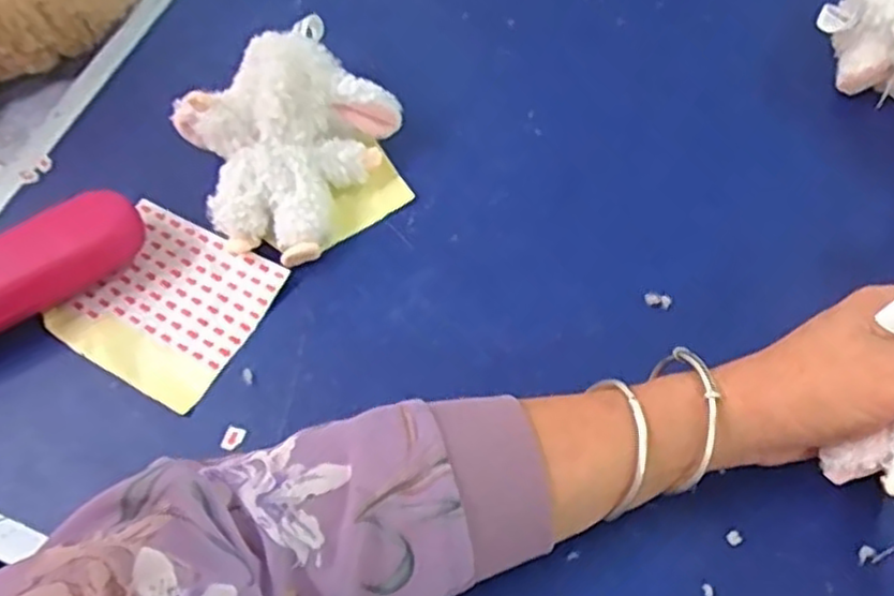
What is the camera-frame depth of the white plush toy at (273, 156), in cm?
45.7
